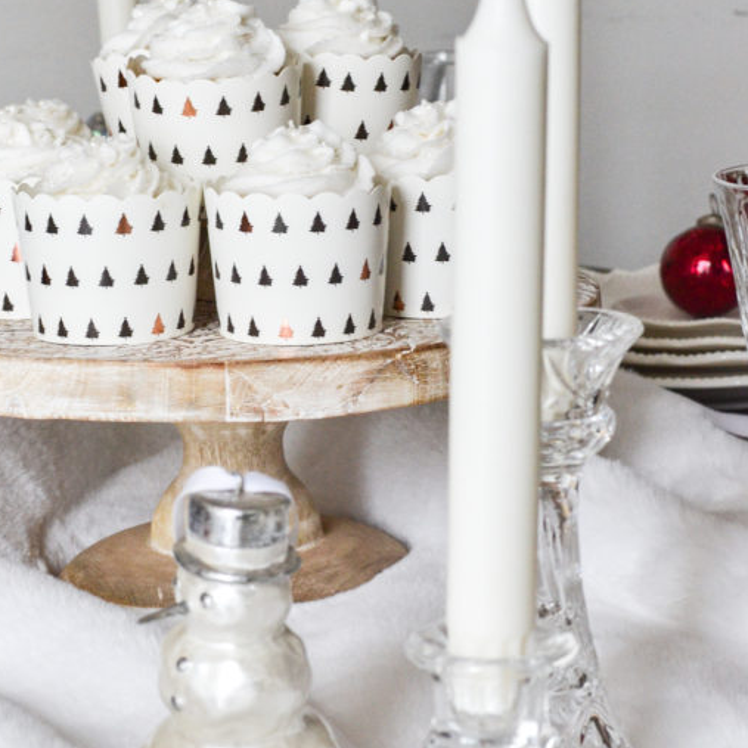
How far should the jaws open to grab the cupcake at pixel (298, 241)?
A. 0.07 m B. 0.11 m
A
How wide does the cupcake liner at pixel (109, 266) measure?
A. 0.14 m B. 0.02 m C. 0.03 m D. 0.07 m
D
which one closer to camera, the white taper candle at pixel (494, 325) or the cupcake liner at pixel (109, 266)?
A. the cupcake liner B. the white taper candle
B
